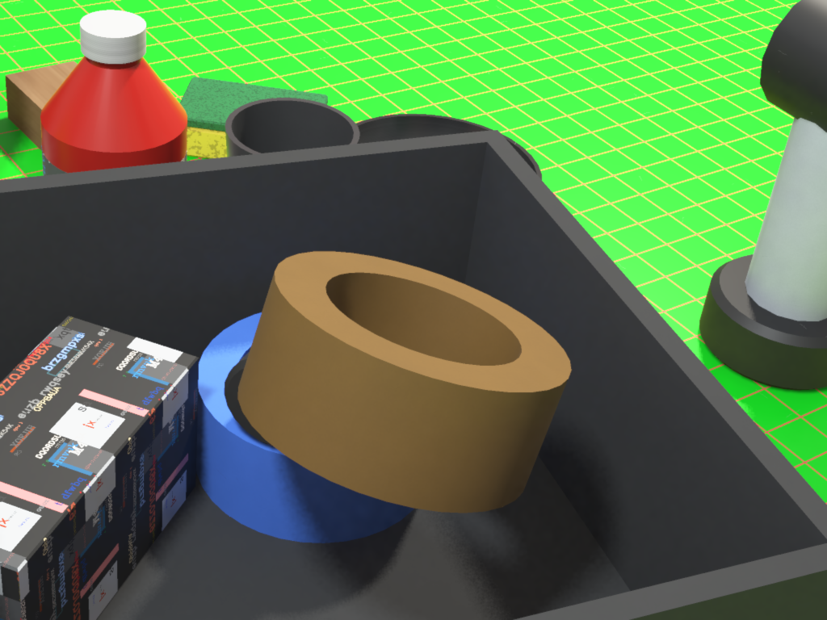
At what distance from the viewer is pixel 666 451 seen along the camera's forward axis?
563 mm

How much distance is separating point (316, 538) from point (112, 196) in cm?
17.4

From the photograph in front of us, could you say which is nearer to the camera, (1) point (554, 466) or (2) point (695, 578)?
(2) point (695, 578)

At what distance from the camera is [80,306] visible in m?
0.64

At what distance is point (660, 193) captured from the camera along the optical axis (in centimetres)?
89.8

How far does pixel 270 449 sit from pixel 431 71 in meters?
0.49

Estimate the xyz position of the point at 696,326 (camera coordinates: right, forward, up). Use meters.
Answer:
(0.158, 0.781, -0.009)

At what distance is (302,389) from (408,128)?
0.42 m

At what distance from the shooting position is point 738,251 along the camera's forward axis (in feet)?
2.79

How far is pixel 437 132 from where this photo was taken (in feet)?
2.86

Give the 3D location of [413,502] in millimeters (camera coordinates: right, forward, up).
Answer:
(0, 478, -66)

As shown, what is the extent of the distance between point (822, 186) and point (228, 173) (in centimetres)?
29.0

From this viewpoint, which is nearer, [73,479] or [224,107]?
[73,479]

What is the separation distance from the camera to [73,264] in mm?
627

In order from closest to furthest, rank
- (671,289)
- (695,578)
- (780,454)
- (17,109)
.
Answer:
(695,578) → (780,454) → (671,289) → (17,109)

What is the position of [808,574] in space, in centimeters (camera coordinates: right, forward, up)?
(12.9, 46.0, -8.7)

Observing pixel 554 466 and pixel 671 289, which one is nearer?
pixel 554 466

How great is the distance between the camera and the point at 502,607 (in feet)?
1.94

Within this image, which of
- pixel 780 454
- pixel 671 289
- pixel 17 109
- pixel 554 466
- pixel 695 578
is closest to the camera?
pixel 695 578

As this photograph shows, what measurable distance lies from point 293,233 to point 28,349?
0.13 m

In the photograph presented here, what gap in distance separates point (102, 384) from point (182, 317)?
108 millimetres

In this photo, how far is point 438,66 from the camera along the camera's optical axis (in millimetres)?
1014

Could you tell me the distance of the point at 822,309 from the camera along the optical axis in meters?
0.73
